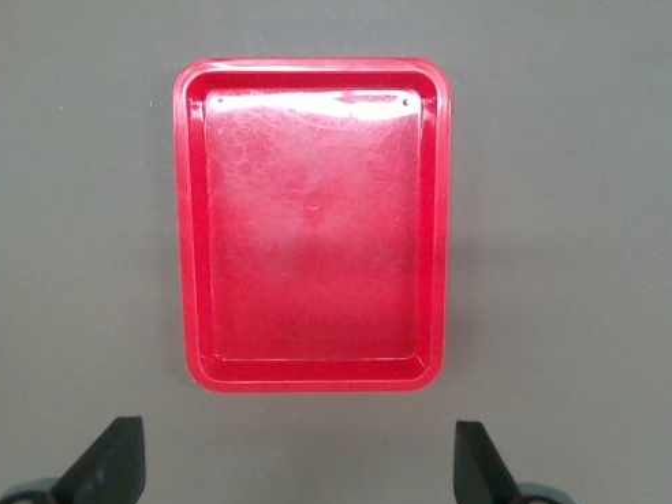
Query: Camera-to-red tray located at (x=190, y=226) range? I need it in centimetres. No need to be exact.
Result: 52 cm
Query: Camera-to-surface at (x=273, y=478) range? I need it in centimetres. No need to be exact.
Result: 60 cm
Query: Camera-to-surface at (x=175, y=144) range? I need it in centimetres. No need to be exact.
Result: 50 cm
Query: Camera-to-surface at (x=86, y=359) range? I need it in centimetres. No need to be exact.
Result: 57 cm
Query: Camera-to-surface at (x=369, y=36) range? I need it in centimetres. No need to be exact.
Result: 51 cm
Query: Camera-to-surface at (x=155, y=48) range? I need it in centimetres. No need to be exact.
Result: 52 cm
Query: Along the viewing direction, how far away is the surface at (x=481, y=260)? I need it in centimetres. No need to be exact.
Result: 55 cm
